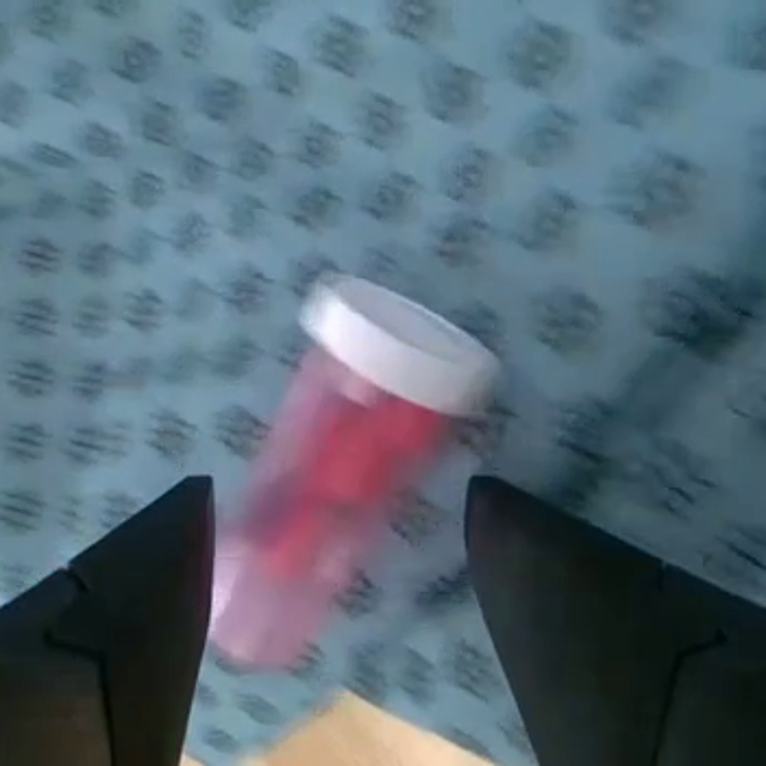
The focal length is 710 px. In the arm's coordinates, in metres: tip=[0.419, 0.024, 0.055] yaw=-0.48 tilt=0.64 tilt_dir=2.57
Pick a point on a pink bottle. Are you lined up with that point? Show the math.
Pink bottle: at (340, 492)
Going straight down, the gripper lands at: (356, 507)
Offset right in the picture: about -0.003 m
Offset up in the picture: about 0.001 m
Picture right, in the arm's axes = (cos(yaw), sin(yaw)) = (cos(-0.48), sin(-0.48)) = (0.887, -0.462)
Picture up, in the arm's axes = (-sin(yaw), cos(yaw)) = (0.462, 0.887)
Move = offset right * picture right + offset up * picture up = -0.003 * (0.887, -0.462) + 0.001 * (0.462, 0.887) = (-0.002, 0.002) m
Target = tip + move = (0.419, 0.024) + (-0.002, 0.002) = (0.417, 0.026) m
Length of the move = sqrt((-0.002)^2 + 0.002^2) = 0.003 m
Lined up (within 0.02 m)? 0.003 < 0.02, so yes
